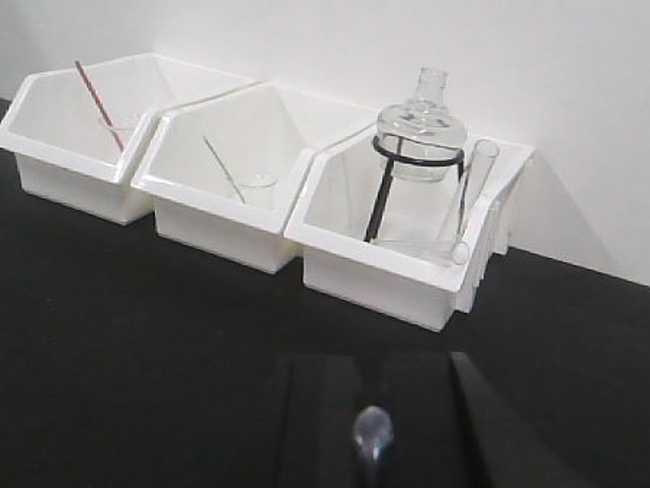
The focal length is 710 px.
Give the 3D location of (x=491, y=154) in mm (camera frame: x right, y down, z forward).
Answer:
(138, -74, 581)

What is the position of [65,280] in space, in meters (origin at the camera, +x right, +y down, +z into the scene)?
(-0.214, 0.030, 0.611)

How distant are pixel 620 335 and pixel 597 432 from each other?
0.147 meters

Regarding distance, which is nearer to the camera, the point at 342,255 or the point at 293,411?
the point at 293,411

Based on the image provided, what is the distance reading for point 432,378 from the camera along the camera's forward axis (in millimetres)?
106

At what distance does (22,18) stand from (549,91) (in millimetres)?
664

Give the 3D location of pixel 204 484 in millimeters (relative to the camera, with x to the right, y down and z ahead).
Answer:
(-69, 140, 428)

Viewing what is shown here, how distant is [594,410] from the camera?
526 mm

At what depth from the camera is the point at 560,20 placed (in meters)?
0.657

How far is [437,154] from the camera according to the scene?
0.593 metres

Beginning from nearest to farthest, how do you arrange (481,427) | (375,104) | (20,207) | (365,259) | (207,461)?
(481,427)
(207,461)
(365,259)
(20,207)
(375,104)

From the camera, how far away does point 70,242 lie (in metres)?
0.668

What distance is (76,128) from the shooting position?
76.2 centimetres

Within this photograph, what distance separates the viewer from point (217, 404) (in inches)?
19.32

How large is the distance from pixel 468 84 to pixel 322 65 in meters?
0.166

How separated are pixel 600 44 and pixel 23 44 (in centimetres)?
71.1

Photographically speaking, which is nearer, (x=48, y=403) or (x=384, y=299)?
(x=48, y=403)

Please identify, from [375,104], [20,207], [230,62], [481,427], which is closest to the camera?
[481,427]

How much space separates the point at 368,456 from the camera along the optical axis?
9.0 cm

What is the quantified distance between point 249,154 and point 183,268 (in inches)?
7.39

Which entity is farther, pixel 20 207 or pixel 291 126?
pixel 291 126

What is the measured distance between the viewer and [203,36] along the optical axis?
83.1 centimetres

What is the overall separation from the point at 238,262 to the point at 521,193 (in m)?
0.302
